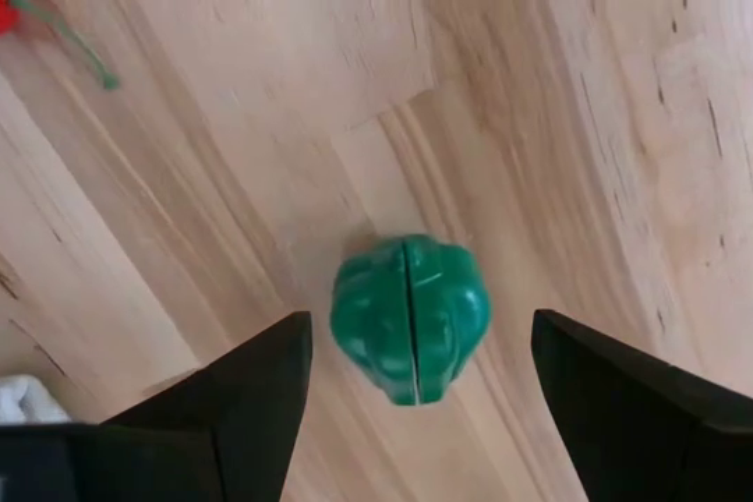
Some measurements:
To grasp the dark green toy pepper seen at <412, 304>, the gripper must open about 4.8 cm.
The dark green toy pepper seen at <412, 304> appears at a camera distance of 12.6 cm.
